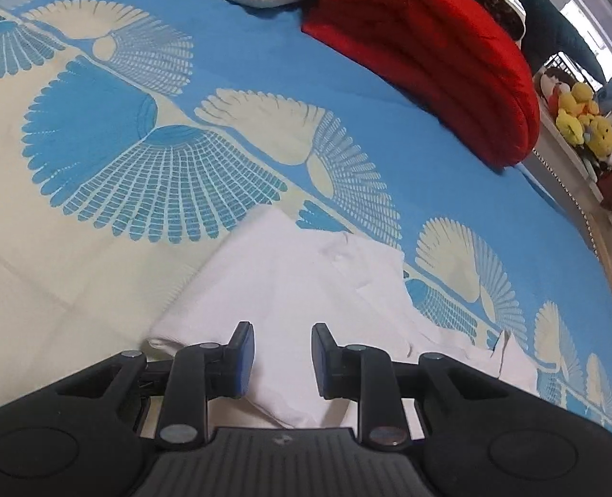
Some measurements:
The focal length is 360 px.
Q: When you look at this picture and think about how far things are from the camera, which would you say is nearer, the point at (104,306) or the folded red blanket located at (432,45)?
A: the point at (104,306)
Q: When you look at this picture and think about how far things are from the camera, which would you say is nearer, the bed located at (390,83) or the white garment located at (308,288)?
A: the white garment
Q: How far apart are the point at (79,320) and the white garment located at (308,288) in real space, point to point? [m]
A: 0.18 m
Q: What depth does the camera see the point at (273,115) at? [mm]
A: 401 mm
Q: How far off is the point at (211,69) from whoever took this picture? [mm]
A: 388 mm
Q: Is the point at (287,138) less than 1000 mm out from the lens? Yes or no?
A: yes
